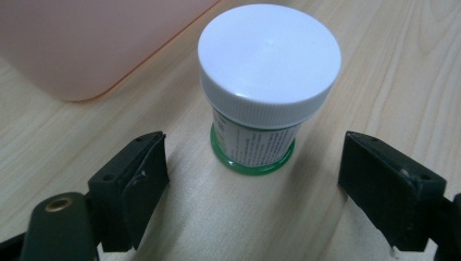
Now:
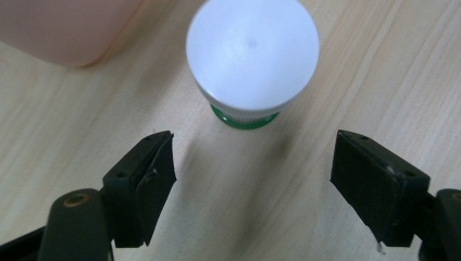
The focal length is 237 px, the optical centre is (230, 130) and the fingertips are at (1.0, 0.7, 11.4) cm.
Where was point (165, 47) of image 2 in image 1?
[170, 91]
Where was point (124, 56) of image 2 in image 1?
[126, 96]
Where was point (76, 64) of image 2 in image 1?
[73, 96]
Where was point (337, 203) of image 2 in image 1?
out of view
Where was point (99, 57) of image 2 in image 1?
[99, 94]
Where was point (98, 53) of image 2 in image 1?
[99, 90]
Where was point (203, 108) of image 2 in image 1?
[204, 150]
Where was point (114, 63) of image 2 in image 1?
[113, 102]
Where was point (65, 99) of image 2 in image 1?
[48, 133]
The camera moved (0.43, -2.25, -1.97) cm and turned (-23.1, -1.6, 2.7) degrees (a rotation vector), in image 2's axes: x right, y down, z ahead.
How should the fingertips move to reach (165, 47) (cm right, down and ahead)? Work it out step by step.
In image 1: (170, 91)
Lens distortion: small
With the camera's turn undone = (170, 91) rotated by (23.1, 1.6, -2.7) degrees = (163, -16)
Parallax in y = -16 − 47 = -63 px
Pixels from centre = -16 − 130 = -146 px
Depth = (focal length × move down − pixels from centre × move ahead) ÷ parallax = (237 × (-2.25) − (-146) × (-1.97)) ÷ (-63) = (-533.25 − 287.62) ÷ (-63) = -820.87 ÷ (-63) = 13.0 cm
Right of the camera = (x − centre x) × depth ÷ focal length = (165 − 230) × 13.0 ÷ 237 = -3.6 cm
Down from the camera = (y − centre y) × depth ÷ focal length = (47 − 130) × 13.0 ÷ 237 = -4.6 cm
Offset = (right, down, depth) − fingertips = (-3.6, -4.6, 13.0) − (1.0, 0.7, 11.4) = (-4.6, -5.3, 1.6) cm
Would the fingertips close on that exact spot? no
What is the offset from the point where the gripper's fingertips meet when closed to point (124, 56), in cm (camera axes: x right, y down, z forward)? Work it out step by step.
In image 1: (126, 96)
Lens distortion: small
With the camera's turn undone = (126, 96) rotated by (23.1, 1.6, -2.7) degrees = (115, -7)
Parallax in y = -7 − 56 = -63 px
Pixels from centre = -7 − 130 = -137 px
Depth = (focal length × move down − pixels from centre × move ahead) ÷ parallax = (237 × (-2.25) − (-137) × (-1.97)) ÷ (-63) = (-533.25 − 269.89) ÷ (-63) = -803.14 ÷ (-63) = 12.7 cm
Right of the camera = (x − centre x) × depth ÷ focal length = (124 − 230) × 12.7 ÷ 237 = -5.7 cm
Down from the camera = (y − centre y) × depth ÷ focal length = (56 − 130) × 12.7 ÷ 237 = -4.0 cm
Offset = (right, down, depth) − fingertips = (-5.7, -4.0, 12.7) − (1.0, 0.7, 11.4) = (-6.7, -4.7, 1.3) cm
Would the fingertips close on that exact spot? no
